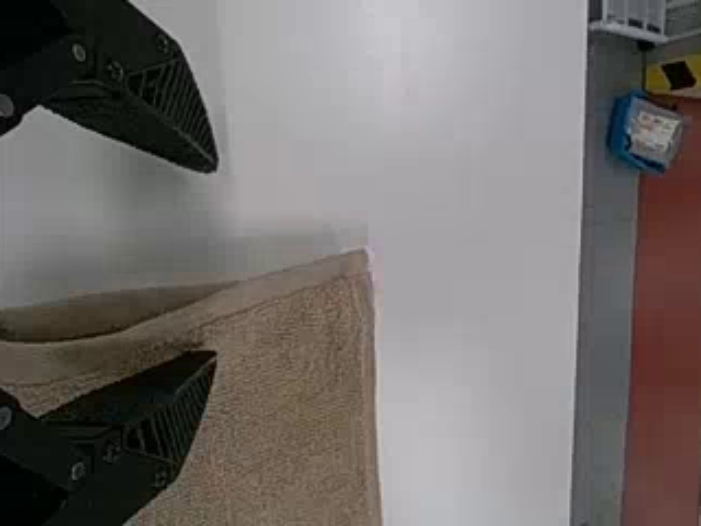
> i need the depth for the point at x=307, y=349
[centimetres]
24 cm
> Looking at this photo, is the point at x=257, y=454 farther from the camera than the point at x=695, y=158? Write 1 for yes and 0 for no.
0
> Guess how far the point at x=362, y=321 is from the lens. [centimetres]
25 cm
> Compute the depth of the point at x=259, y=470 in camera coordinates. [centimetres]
23 cm
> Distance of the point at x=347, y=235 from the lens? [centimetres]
24 cm
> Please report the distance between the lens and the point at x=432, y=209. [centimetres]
26 cm
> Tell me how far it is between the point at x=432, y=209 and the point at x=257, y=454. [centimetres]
15 cm
